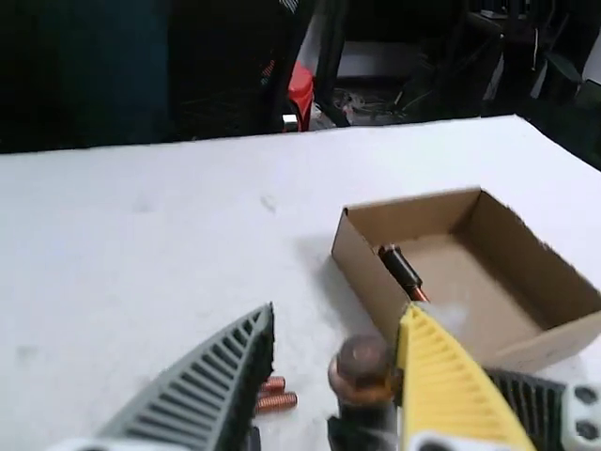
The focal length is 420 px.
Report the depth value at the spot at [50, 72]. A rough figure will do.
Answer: roughly 427 mm
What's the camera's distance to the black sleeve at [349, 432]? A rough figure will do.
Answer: roughly 123 mm
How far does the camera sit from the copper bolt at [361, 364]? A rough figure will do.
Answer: roughly 121 mm
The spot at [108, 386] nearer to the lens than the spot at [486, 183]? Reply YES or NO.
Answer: YES
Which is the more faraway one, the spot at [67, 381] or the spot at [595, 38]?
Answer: the spot at [595, 38]
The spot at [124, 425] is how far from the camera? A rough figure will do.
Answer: roughly 77 mm
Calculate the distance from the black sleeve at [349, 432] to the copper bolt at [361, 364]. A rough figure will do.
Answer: roughly 21 mm
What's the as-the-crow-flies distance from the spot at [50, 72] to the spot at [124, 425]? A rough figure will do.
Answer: roughly 456 mm
